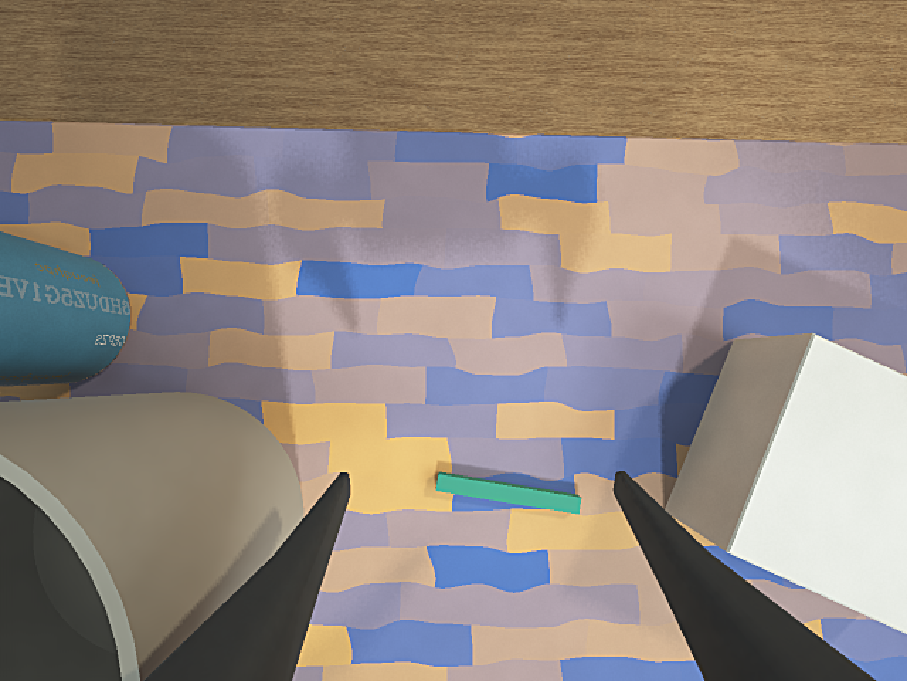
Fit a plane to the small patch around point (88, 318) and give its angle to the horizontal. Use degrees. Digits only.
90

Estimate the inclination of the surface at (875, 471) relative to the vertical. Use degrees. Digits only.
90

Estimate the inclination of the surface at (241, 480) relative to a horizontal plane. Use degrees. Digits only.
88

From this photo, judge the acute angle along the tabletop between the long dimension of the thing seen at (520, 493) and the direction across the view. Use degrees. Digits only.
10

